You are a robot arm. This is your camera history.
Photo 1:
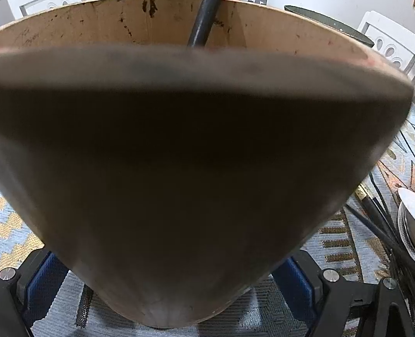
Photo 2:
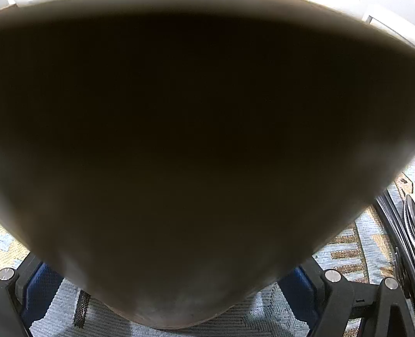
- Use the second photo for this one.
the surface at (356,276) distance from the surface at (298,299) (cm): 7.8
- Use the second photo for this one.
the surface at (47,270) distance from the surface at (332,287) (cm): 10.4
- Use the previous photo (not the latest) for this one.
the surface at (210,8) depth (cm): 7.3
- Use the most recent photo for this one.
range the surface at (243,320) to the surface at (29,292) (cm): 9.9
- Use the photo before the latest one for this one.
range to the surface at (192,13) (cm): 8.0
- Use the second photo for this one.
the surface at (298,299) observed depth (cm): 8.0
